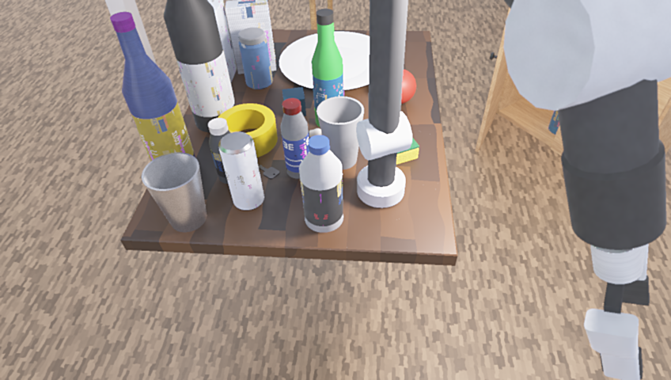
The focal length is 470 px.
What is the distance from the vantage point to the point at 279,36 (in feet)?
4.06

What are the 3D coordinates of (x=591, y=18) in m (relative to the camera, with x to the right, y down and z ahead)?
(0.109, -0.073, 0.200)

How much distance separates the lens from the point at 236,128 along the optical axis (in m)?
0.95

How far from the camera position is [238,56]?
42.52 inches

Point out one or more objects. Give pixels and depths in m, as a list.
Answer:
- can [241, 170]: 0.735 m
- bottle [326, 62]: 0.850 m
- cup [341, 132]: 0.795 m

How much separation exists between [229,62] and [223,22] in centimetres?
8.8

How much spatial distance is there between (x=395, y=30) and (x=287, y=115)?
0.25 metres

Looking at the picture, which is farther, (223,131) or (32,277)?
(32,277)

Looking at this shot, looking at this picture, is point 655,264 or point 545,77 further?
point 655,264

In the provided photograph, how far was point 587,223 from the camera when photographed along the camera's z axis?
285mm

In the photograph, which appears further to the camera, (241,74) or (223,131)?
(241,74)

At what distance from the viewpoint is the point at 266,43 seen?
1002 mm

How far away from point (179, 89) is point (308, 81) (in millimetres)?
1476

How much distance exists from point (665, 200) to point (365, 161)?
629mm

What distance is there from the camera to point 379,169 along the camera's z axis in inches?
29.80

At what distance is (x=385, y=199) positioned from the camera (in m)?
0.78

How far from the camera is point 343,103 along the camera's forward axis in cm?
84.1

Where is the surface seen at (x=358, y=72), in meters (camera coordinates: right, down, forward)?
(0.054, -0.273, 1.094)
